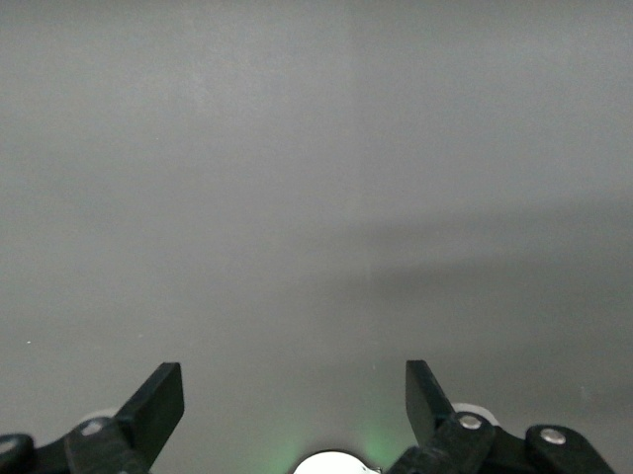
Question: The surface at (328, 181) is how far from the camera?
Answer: 22.0 in

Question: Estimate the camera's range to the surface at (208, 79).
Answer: 20.5 in

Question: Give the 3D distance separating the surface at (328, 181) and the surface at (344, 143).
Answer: 2.3 in

